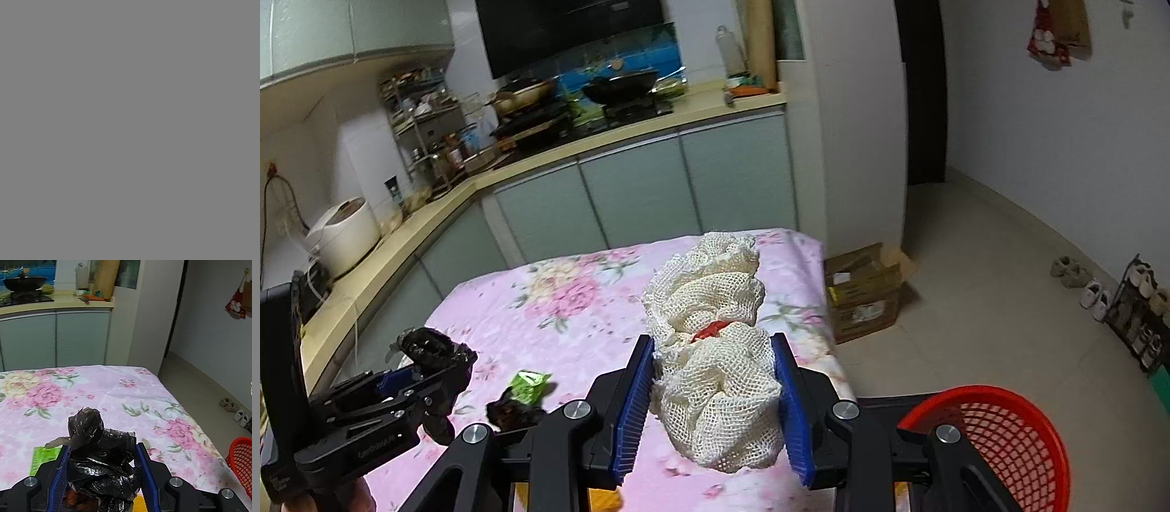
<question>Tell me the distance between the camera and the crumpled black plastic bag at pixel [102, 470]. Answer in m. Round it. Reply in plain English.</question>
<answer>0.09 m from the camera.</answer>
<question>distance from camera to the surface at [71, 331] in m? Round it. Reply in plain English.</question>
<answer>Estimated at 1.10 m.</answer>
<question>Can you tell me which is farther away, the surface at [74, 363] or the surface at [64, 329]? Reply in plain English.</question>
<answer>The surface at [74, 363], by depth.</answer>
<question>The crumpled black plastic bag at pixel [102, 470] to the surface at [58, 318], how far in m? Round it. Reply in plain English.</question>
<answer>I get 1.10 m.</answer>
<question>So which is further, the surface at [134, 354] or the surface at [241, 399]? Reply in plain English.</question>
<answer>My answer is the surface at [241, 399].</answer>
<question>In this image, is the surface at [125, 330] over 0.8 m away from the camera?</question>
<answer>Yes</answer>
